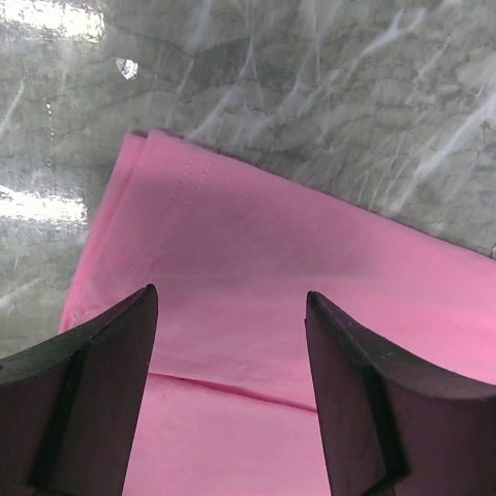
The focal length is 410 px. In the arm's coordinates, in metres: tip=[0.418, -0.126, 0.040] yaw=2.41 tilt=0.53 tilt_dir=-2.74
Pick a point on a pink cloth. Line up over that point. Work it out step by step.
Pink cloth: at (233, 242)
Going straight down, the gripper lands at: (218, 268)
Gap right in the picture ≈ 0.006 m
Gap up in the picture ≈ 0.012 m
Picture right, in the arm's axes = (cos(yaw), sin(yaw)) = (cos(2.41), sin(2.41)) = (-0.744, 0.668)
Picture up, in the arm's axes = (-sin(yaw), cos(yaw)) = (-0.668, -0.744)
Move = gap right · picture right + gap up · picture up = 0.006 · (-0.744, 0.668) + 0.012 · (-0.668, -0.744) = (-0.012, -0.005) m
Target = tip + move = (0.418, -0.126) + (-0.012, -0.005) = (0.406, -0.131) m
Distance to move = √((-0.012)² + (-0.005)²) = 0.013 m
Lined up before moving (within 0.02 m)? 0.013 < 0.02, so yes
